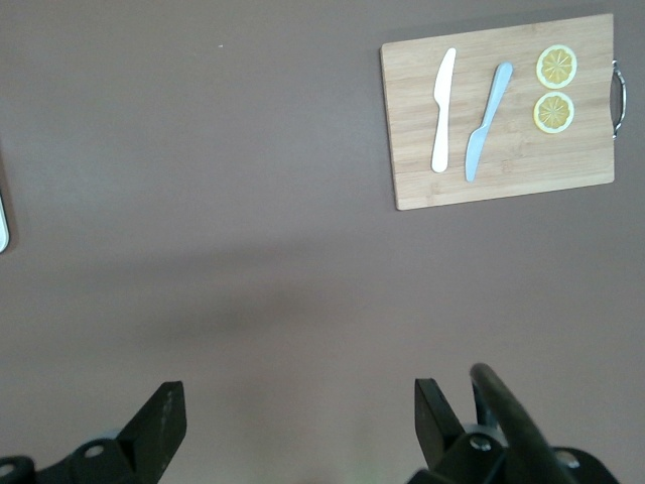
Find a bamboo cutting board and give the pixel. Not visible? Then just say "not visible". x=499, y=112
